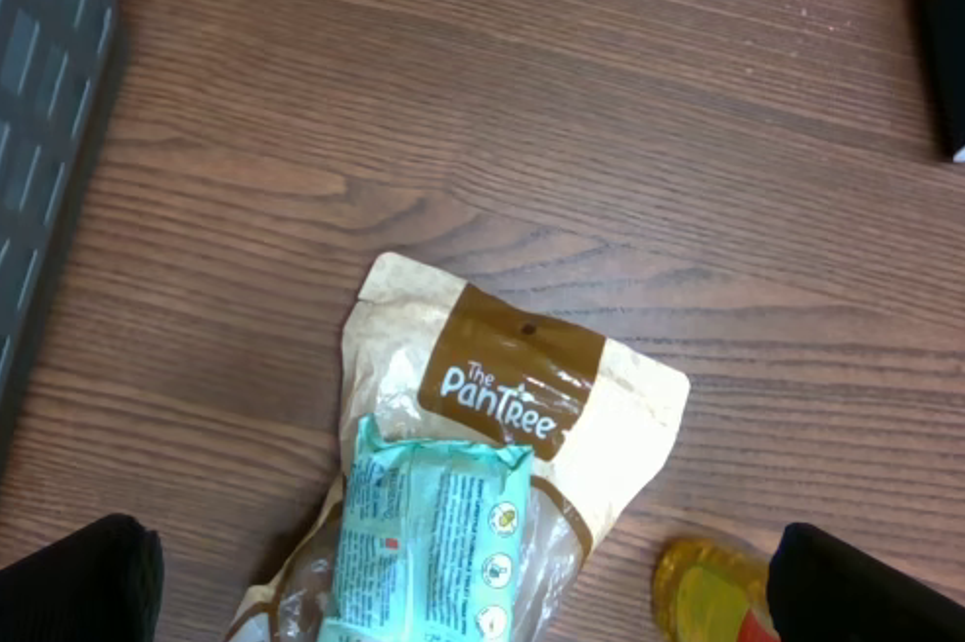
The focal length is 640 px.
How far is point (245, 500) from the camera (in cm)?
29.6
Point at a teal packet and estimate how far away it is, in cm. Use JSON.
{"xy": [419, 613], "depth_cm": 24.5}
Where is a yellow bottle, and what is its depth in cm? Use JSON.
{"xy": [711, 607], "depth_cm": 25.3}
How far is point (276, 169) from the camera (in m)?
0.31
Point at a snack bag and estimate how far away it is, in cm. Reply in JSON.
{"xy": [472, 368], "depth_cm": 27.1}
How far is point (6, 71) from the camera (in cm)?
20.4
